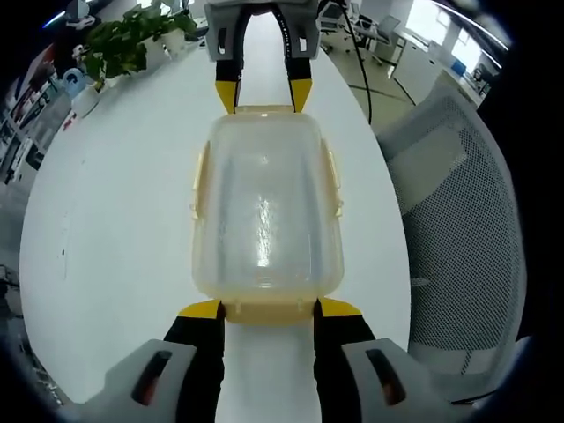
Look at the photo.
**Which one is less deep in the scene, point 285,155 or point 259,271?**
Point 259,271.

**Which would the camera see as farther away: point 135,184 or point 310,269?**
Point 135,184.

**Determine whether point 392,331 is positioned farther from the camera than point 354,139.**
Nope.

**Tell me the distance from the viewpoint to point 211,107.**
11.2 in.

